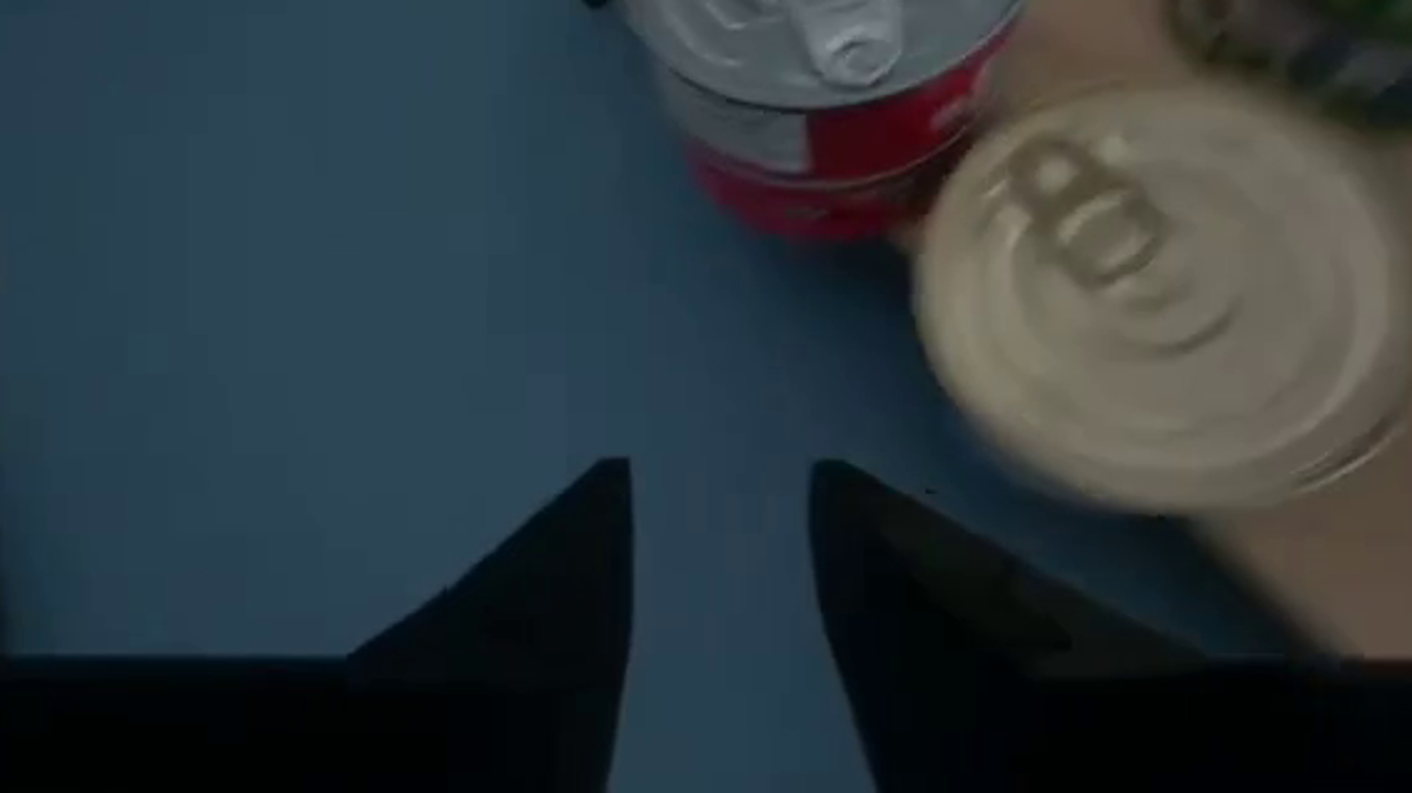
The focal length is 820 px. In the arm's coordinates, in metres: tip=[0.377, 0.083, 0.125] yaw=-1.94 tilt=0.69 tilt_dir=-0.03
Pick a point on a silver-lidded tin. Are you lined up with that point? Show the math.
Silver-lidded tin: pixel (1171, 320)
Where the gripper would land if lowered vertically: (807, 538)
Offset right in the picture ≈ 0.072 m
Offset up in the picture ≈ 0.033 m
Picture right, in the arm's axes = (cos(yaw), sin(yaw)) = (cos(-1.94), sin(-1.94)) = (-0.361, -0.933)
Picture up, in the arm's axes = (-sin(yaw), cos(yaw)) = (0.933, -0.361)
Move = offset right × picture right + offset up × picture up = 0.072 × (-0.361, -0.933) + 0.033 × (0.933, -0.361) = (0.005, -0.079) m
Goal = tip + move = (0.377, 0.083) + (0.005, -0.079) = (0.382, 0.004) m
Length of the move = √(0.005² + (-0.079)²) = 0.079 m
Lined up (within 0.02 m)? 0.079 ≥ 0.02, so no
